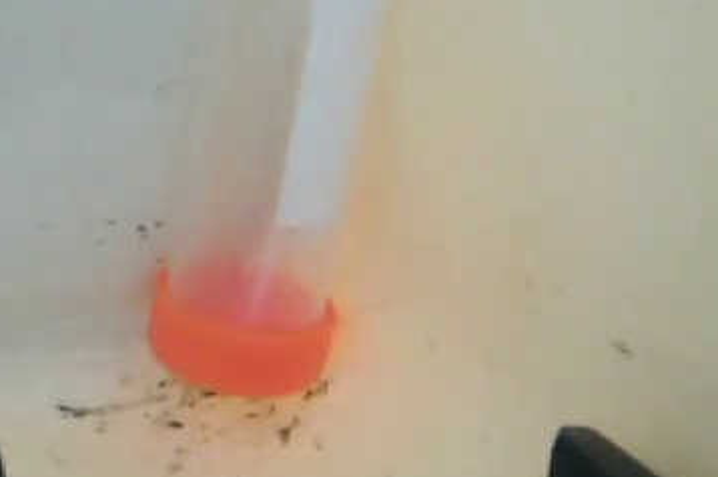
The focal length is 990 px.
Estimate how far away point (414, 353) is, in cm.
21.4
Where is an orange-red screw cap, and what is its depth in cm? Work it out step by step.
Pixel: (237, 333)
Edges: (231, 394), (253, 262)
Span in the image = sqrt((253 - 231)**2 + (394 - 262)**2) = 134 px
Actual span ~ 2.8 cm
Depth = focal length * actual span / span in the image = 990 * 2.8 / 134 = 20.7 cm
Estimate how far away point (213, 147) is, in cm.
18.0
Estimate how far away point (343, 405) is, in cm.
21.4
